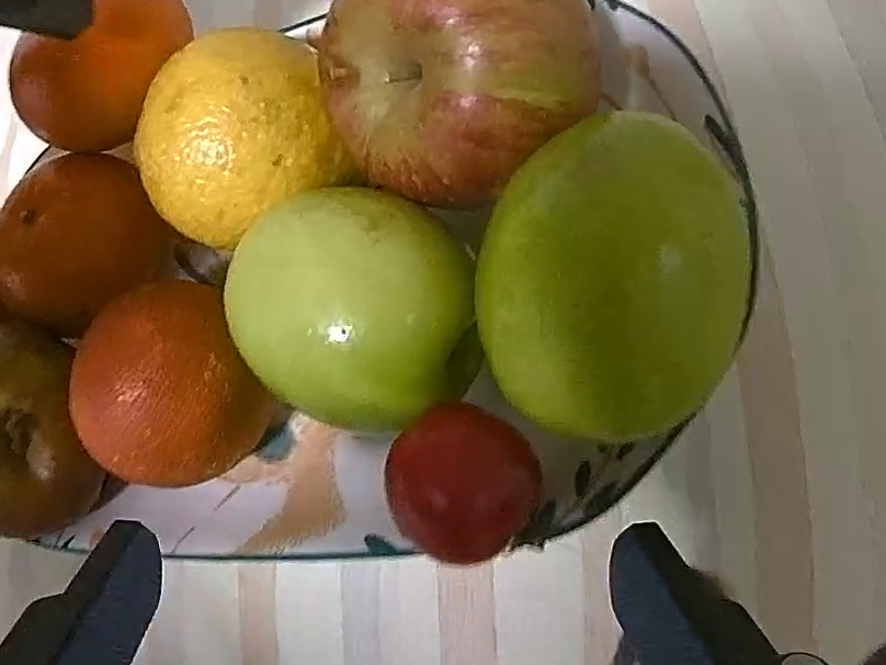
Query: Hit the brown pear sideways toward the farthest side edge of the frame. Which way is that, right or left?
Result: right
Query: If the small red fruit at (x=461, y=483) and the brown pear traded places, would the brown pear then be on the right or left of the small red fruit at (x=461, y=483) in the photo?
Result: right
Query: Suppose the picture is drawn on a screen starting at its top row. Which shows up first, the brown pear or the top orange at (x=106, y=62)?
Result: the top orange
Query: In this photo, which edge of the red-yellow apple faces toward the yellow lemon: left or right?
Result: left
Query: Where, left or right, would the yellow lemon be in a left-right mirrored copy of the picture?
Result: right
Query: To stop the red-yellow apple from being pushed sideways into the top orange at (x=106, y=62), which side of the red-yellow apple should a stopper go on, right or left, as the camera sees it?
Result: left
